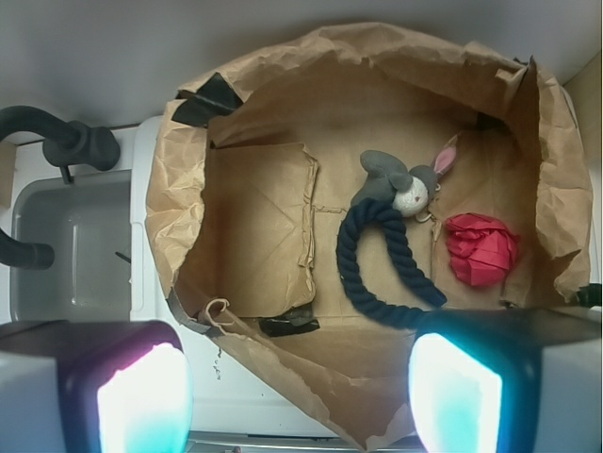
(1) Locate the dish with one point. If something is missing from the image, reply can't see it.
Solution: can't see it
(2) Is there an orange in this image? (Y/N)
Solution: N
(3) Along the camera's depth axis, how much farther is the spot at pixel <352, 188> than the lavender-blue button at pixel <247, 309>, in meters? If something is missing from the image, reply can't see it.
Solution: can't see it
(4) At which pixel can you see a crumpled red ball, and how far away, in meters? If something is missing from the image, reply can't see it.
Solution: <481, 250>, 0.211 meters
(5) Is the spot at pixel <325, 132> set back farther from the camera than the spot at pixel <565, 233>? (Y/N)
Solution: Y
